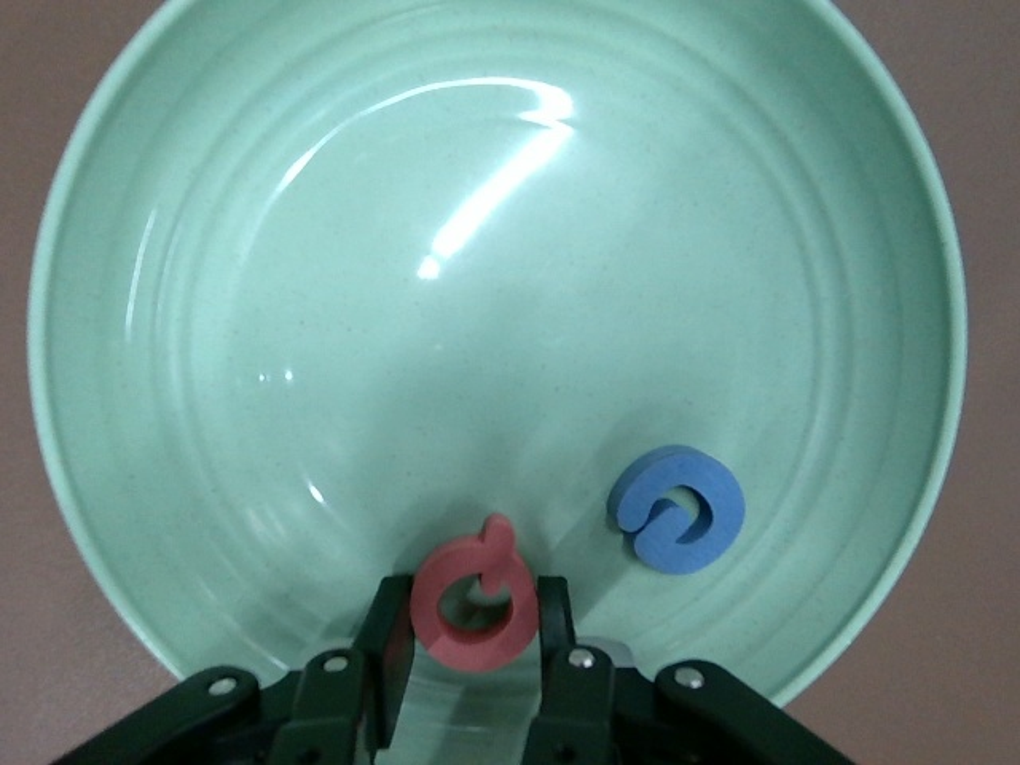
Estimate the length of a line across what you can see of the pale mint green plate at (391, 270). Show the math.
True size ≈ 20.3 cm
Opposite edges: (31, 351), (963, 351)
Size in the image = 963 - 31 = 932 px
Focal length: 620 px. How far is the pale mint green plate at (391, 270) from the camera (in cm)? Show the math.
Depth = focal length * true size / size in the image = 620 * 20.3 / 932 = 13.5 cm
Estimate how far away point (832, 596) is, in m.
0.146
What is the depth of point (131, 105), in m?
0.121
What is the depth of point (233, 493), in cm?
15.1
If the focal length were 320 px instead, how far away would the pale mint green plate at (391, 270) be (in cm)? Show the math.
Depth = focal length * true size / size in the image = 320 * 20.3 / 932 = 7.0 cm
